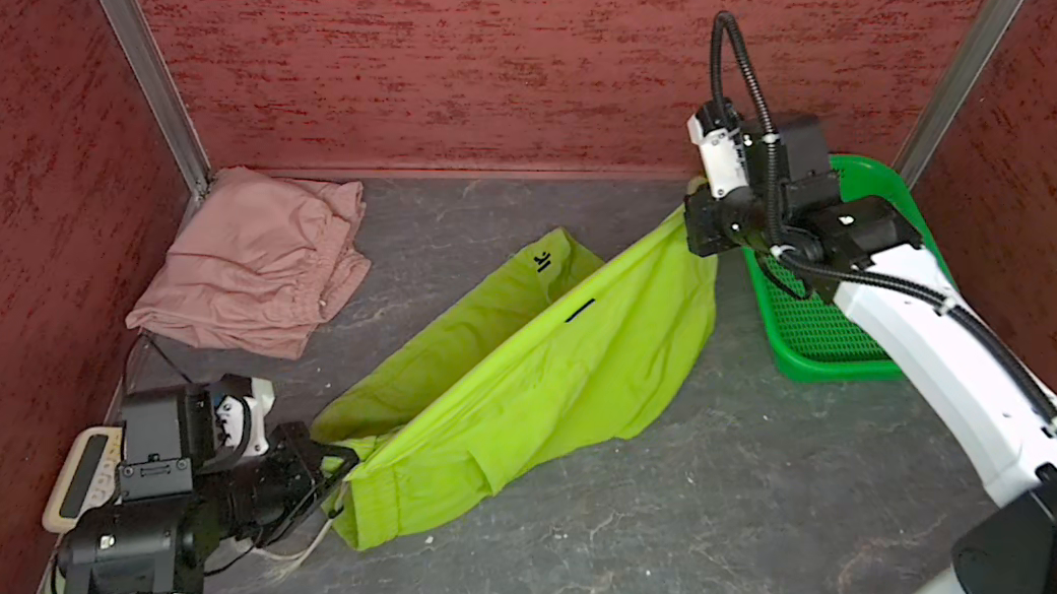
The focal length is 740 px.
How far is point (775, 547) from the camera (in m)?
0.865
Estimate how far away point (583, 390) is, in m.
0.845
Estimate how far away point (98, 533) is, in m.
0.474
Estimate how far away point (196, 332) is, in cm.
101.9
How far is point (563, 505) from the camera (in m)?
0.887
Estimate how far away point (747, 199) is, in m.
0.676
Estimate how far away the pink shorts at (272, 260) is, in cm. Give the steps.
Endpoints: (175, 242), (368, 277)
Physical span: about 30.0 cm
Apparent span = sqrt((368 - 175)^2 + (277 - 242)^2) = 196 px
Depth = focal length * physical span / apparent span = 740 * 30.0 / 196 = 113.3 cm
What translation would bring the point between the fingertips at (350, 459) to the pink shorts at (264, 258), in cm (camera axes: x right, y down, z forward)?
-21.1, -19.1, 36.4
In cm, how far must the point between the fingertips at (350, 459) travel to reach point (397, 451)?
5.3
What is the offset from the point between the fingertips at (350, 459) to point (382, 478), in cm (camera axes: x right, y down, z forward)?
1.9, 4.0, 6.6
